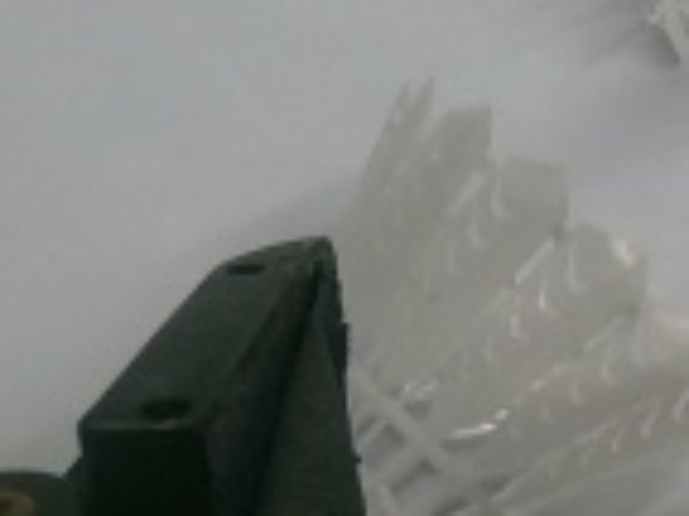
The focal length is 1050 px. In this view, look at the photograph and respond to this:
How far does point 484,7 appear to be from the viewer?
202mm

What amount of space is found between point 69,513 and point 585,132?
13.5cm

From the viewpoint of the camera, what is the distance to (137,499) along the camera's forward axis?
0.08m

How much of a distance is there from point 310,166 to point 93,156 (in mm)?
35

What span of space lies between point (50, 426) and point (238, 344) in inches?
3.37

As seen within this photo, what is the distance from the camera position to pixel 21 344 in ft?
0.56

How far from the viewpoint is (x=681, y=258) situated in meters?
0.18

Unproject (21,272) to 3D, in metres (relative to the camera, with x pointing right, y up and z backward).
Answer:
(-0.049, -0.003, -0.178)

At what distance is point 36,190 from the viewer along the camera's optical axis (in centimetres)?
18.4

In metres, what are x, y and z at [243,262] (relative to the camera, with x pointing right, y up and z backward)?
(-0.009, -0.001, -0.109)

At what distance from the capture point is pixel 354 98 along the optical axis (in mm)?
193

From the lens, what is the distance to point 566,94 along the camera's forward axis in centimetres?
19.4

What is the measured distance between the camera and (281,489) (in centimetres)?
9.3

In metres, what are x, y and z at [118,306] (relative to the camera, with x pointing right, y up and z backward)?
(-0.034, -0.008, -0.175)

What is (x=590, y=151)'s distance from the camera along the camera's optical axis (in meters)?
0.19
